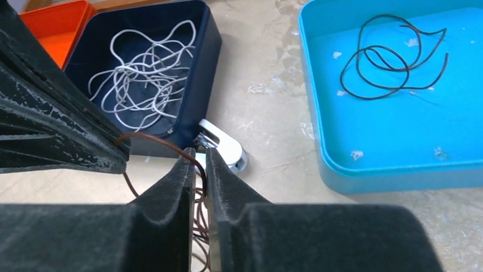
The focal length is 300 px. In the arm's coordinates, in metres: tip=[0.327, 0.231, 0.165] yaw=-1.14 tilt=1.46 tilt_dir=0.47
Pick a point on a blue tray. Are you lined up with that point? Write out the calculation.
Blue tray: pixel (414, 134)
Where the gripper would land if it went straight down: (255, 221)
Error right in the picture ≈ 0.149 m
Error up in the picture ≈ 0.063 m
Picture right, in the arm's axes = (cos(yaw), sin(yaw)) = (cos(-1.14), sin(-1.14)) = (0.418, -0.909)
Picture up, in the arm's axes = (-sin(yaw), cos(yaw)) = (0.909, 0.418)
Move = error right · picture right + error up · picture up = 0.149 · (0.418, -0.909) + 0.063 · (0.909, 0.418) = (0.120, -0.109) m
Goal = tip + move = (0.327, 0.231) + (0.120, -0.109) = (0.447, 0.122) m
Length of the move = √(0.120² + (-0.109)²) = 0.162 m
Lined up (within 0.02 m)? 0.162 ≥ 0.02, so no
